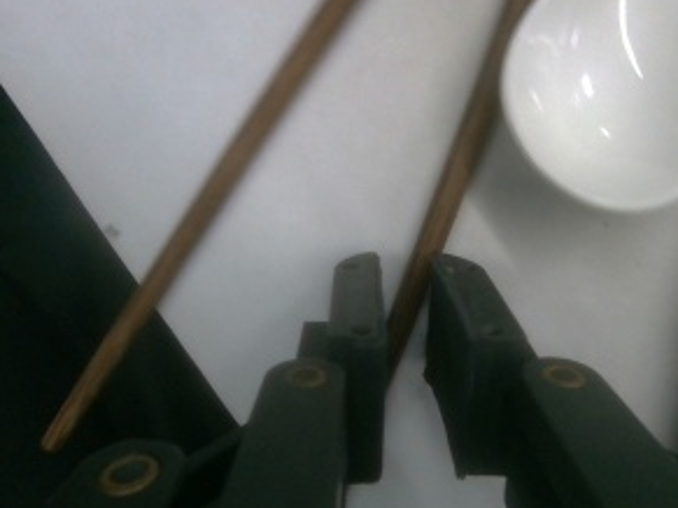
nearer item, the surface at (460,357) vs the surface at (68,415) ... surface at (460,357)
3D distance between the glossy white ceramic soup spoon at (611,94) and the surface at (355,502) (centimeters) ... 10.1
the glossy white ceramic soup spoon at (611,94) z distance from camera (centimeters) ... 9.5
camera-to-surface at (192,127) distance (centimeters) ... 11.3
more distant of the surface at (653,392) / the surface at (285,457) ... surface at (653,392)
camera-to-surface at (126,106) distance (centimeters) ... 11.3
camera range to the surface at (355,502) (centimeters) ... 11.3
